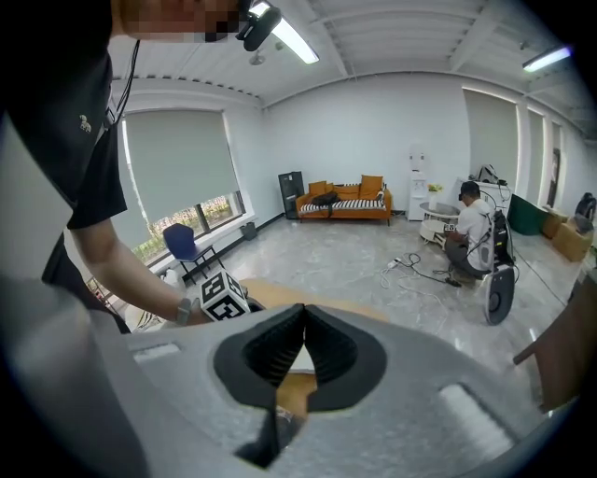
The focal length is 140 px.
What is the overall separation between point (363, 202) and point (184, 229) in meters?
2.892

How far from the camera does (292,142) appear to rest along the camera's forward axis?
9.431ft

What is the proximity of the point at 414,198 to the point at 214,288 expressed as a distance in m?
2.944

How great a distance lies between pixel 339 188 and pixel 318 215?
0.743 metres

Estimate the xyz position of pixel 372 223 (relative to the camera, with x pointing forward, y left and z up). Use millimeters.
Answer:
(2417, -1300, 200)

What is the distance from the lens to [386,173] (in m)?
2.360

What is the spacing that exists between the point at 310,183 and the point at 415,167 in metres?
2.115

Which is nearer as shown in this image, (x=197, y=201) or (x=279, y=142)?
(x=197, y=201)

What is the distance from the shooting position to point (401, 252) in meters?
1.545

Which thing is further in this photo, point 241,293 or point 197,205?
point 197,205

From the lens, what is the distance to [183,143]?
1.592 metres

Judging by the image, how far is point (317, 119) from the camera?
2429mm

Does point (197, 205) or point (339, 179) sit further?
point (339, 179)

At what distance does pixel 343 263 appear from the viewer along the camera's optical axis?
159.3 cm

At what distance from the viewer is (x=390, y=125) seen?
1.922 m

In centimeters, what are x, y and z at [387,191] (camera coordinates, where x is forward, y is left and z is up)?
(226.8, -155.7, 77.4)

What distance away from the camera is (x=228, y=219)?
2.710m

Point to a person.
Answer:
(472, 233)
